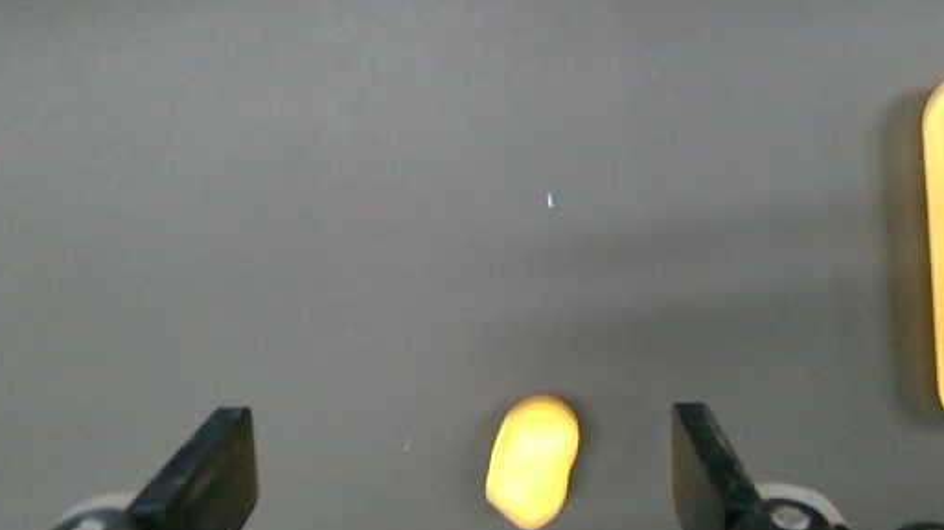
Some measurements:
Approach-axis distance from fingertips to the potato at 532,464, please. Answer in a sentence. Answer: Depth-wise, along the approach, the potato at 532,464 lies in front of the fingers by 32.9 centimeters.
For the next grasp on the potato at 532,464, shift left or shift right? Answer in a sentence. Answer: With respect to the fingers, the potato at 532,464 is located on the right.
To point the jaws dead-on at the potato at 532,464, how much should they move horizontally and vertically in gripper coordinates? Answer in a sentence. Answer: Aligning the claw with the potato at 532,464 in the gripper's frame takes 2.6 centimeters to the right and 16.8 centimeters down.
